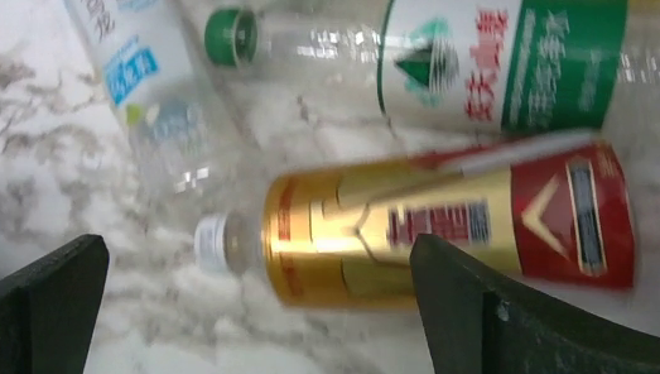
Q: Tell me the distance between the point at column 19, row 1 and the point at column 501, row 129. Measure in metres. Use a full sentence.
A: From the point at column 19, row 1 to the point at column 501, row 129 it is 0.36 m.
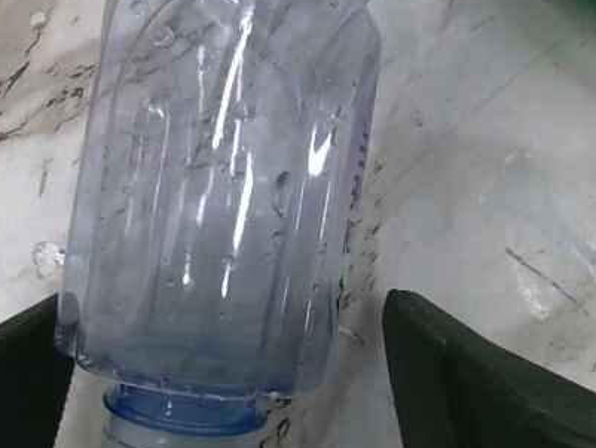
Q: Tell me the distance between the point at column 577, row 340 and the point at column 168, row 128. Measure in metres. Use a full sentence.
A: From the point at column 577, row 340 to the point at column 168, row 128 it is 0.12 m.
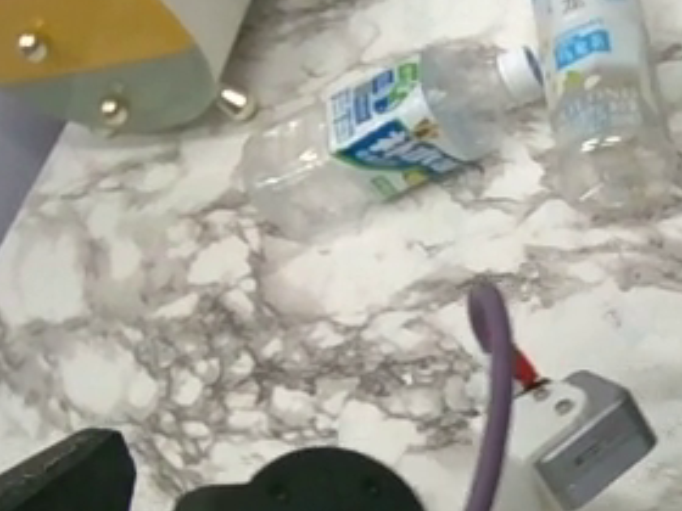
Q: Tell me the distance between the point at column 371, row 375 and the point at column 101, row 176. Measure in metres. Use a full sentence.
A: From the point at column 371, row 375 to the point at column 101, row 176 it is 0.37 m.
